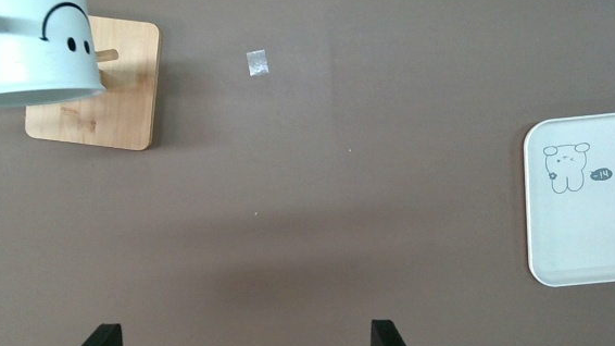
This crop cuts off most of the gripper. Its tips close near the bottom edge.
<question>how far should the hand go to the side and up or down to be in front of the white mug seen at (x=17, y=42)
Tell me briefly.</question>
<answer>Approximately 5.9 inches to the left and 5.2 inches up.</answer>
<question>Is the gripper going to be short of the white mug seen at (x=17, y=42) even after moving 3 inches in the direction it points? Answer yes or no.</question>
<answer>yes</answer>
